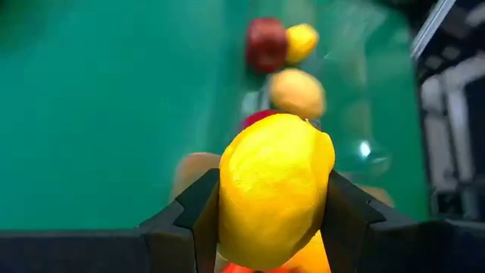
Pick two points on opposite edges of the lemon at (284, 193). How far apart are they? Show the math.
Real span ≈ 3.7 cm
Opposite edges: (219, 192), (326, 194)
Apparent span = √((326 - 219)² + (194 - 192)²) = 107 px
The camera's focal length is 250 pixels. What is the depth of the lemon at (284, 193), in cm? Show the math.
Depth = focal length × real span / apparent span = 250 × 3.7 / 107 = 8.6 cm
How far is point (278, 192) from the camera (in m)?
0.079
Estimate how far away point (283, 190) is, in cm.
7.9
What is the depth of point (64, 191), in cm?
24.7
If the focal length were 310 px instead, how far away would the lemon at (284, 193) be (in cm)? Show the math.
Depth = focal length × real span / apparent span = 310 × 3.7 / 107 = 10.7 cm
